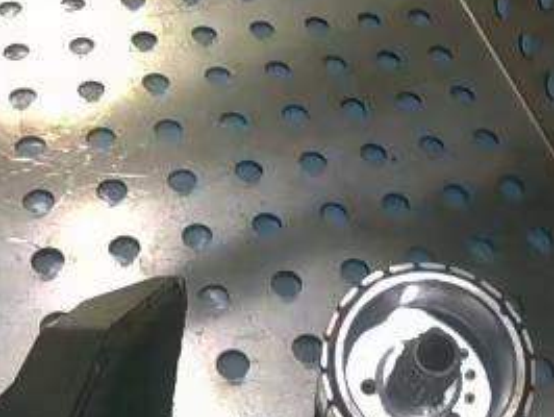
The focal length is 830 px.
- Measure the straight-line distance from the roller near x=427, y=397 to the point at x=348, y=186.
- around 6.1cm
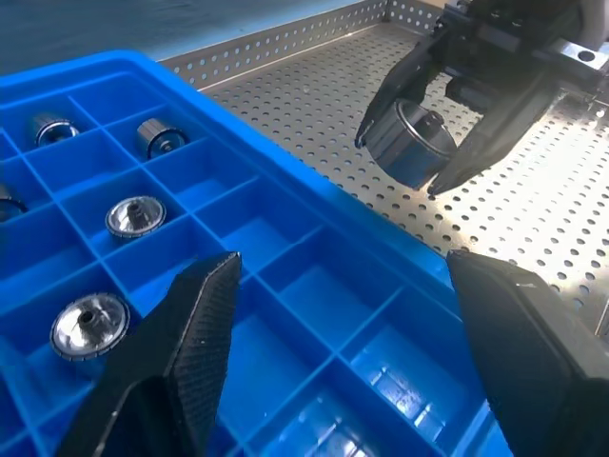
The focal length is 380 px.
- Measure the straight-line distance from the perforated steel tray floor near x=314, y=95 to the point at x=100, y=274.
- around 29.2cm
